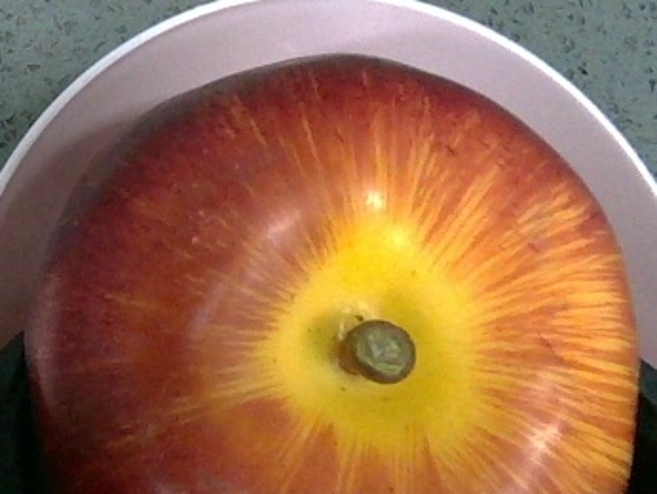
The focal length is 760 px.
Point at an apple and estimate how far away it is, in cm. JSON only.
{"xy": [333, 348], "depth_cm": 7.6}
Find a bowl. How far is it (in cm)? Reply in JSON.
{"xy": [236, 35], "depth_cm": 12.7}
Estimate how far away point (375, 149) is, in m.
0.080
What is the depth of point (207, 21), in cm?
12.6
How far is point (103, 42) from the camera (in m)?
0.161
